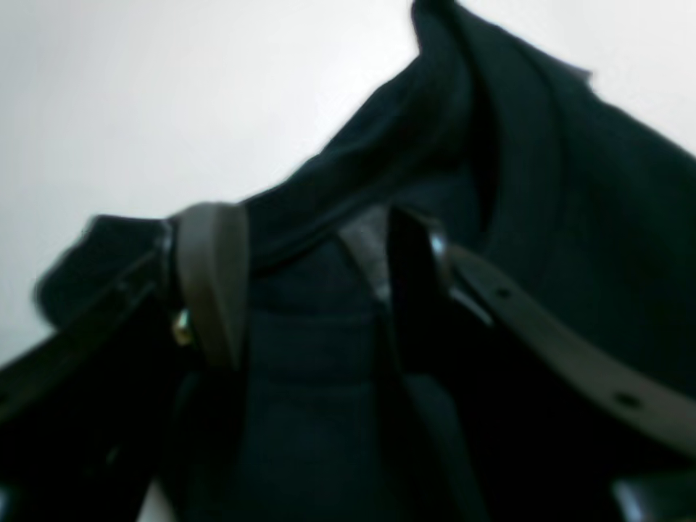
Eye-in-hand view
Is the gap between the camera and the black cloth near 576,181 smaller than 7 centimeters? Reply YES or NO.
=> NO.
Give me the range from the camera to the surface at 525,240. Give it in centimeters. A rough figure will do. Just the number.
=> 14
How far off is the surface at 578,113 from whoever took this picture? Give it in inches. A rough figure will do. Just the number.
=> 6
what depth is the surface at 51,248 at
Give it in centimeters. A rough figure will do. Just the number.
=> 18
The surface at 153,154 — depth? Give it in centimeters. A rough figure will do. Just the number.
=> 19
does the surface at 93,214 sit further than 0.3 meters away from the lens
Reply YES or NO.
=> NO.
